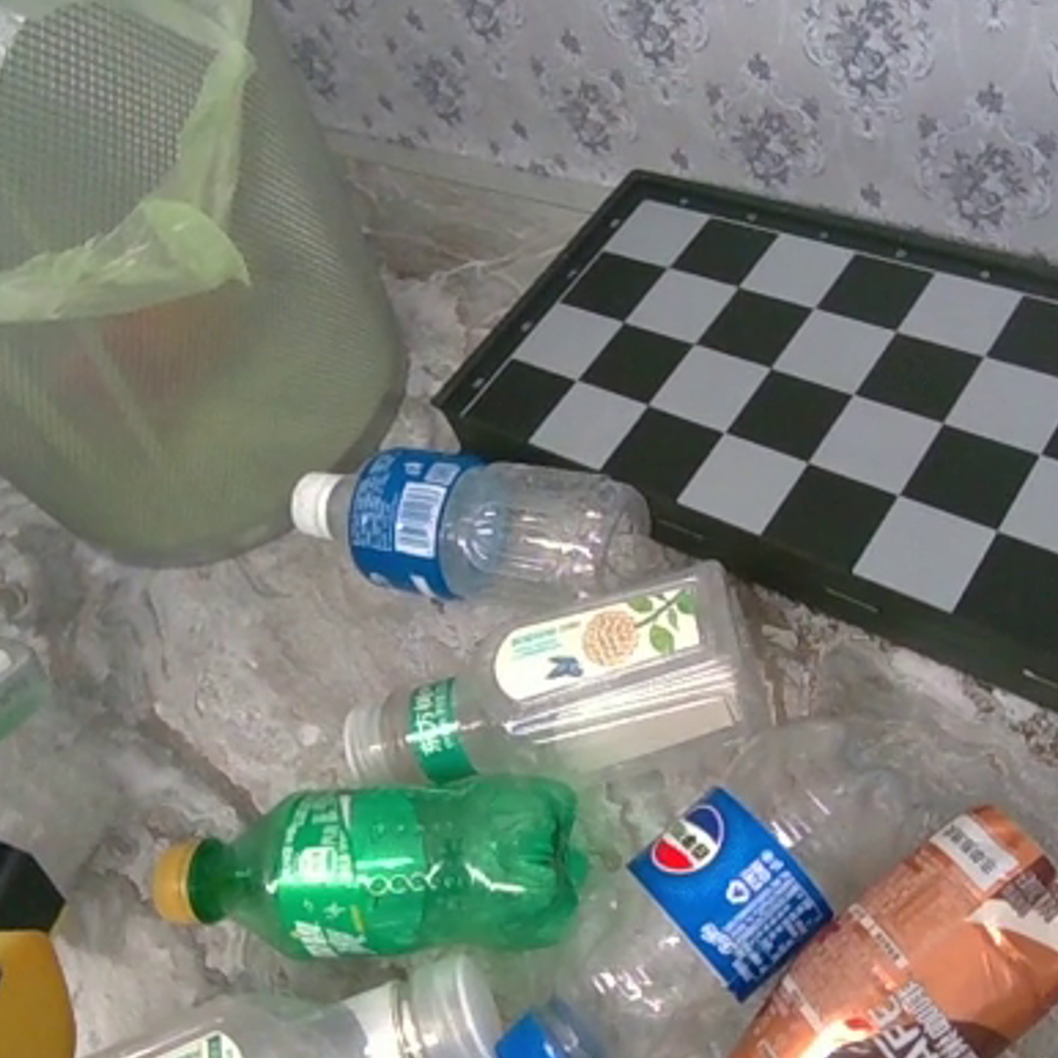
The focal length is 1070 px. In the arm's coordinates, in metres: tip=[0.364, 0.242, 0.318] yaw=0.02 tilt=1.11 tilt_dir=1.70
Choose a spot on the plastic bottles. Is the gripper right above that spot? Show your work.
Plastic bottles: at (412, 872)
Where the gripper would land: below the picture
Offset right in the picture ≈ -0.117 m
Offset up in the picture ≈ 0.112 m
Picture right, in the arm's axes = (cos(yaw), sin(yaw)) = (cos(0.02), sin(0.02)) = (1.000, 0.020)
Picture up, in the arm's axes = (-sin(yaw), cos(yaw)) = (-0.020, 1.000)
Move = offset right × picture right + offset up × picture up = -0.117 × (1.000, 0.020) + 0.112 × (-0.020, 1.000) = (-0.119, 0.110) m
Target = tip + move = (0.364, 0.242) + (-0.119, 0.110) = (0.245, 0.352) m
Distance to move = √((-0.119)² + 0.110²) = 0.162 m
Lined up (within 0.02 m)? 0.162 ≥ 0.02, so no
